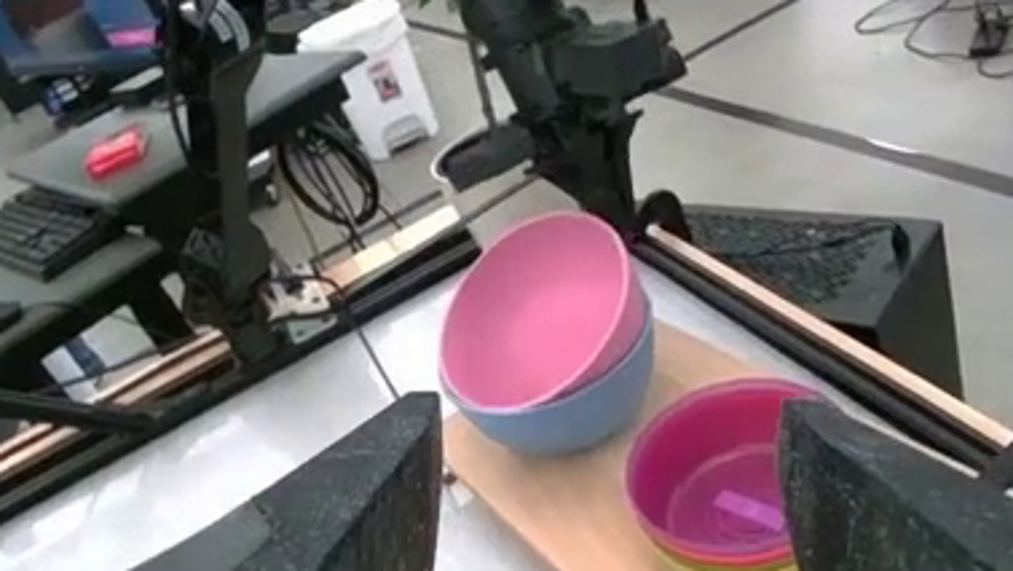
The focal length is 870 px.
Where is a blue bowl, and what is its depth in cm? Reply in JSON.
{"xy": [561, 427], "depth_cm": 54.4}
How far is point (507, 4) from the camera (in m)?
0.54
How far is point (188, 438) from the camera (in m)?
0.87
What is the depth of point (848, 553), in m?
0.09
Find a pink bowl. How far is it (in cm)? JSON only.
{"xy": [550, 306], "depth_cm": 62.4}
